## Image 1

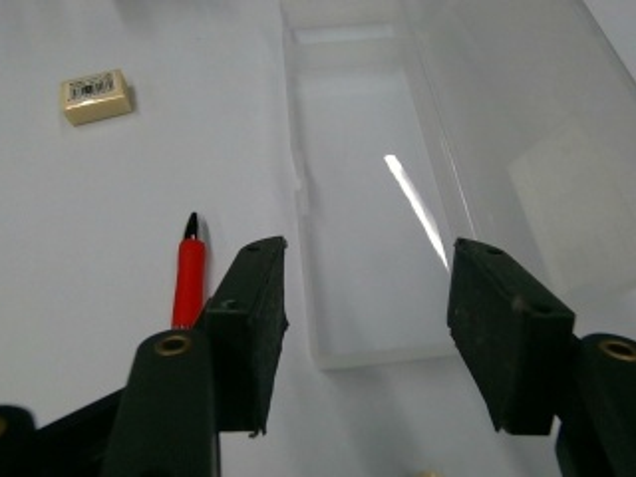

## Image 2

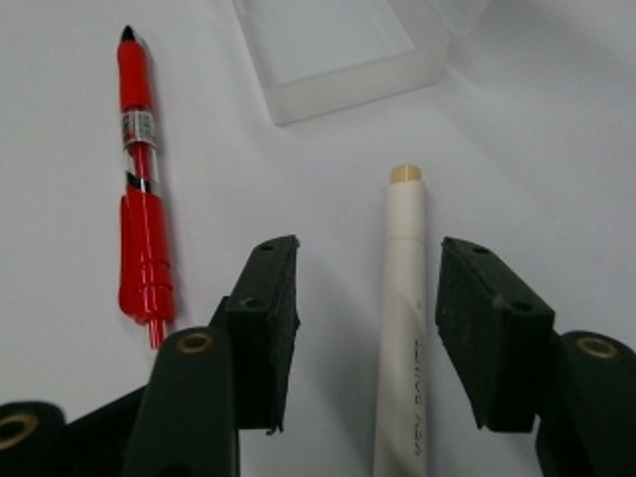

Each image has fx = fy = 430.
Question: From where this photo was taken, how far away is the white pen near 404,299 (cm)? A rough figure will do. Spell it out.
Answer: Thirteen centimetres.

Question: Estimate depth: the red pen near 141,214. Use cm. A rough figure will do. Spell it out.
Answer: Fourteen centimetres.

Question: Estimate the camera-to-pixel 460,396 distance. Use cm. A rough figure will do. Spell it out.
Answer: Twelve centimetres.

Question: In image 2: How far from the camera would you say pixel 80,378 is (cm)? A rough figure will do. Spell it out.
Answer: Thirteen centimetres.

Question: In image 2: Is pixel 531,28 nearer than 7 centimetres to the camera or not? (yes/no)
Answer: No.

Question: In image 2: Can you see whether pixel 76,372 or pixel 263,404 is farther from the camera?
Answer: Pixel 76,372.

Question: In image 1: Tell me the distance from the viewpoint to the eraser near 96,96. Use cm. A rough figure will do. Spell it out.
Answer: Twenty-three centimetres.

